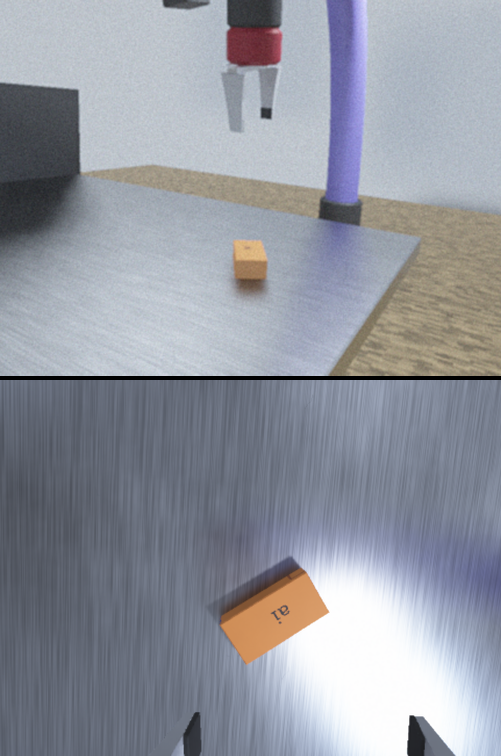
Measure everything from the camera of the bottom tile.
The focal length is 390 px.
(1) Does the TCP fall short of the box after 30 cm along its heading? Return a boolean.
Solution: False
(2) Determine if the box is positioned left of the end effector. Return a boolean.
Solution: True
